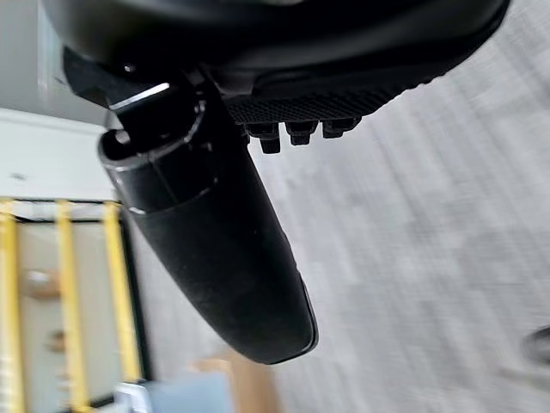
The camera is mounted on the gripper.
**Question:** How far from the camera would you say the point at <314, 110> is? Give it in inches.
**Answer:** Around 2.5 in.

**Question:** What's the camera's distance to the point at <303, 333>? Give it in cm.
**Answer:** Approximately 8.2 cm.

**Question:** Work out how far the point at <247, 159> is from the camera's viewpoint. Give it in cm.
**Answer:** It's 6.2 cm away.

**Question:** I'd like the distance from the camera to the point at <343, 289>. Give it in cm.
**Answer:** 78.6 cm or so.

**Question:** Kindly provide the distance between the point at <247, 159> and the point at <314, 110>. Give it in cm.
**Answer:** It comes to 2.1 cm.

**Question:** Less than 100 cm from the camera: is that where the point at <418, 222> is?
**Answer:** yes

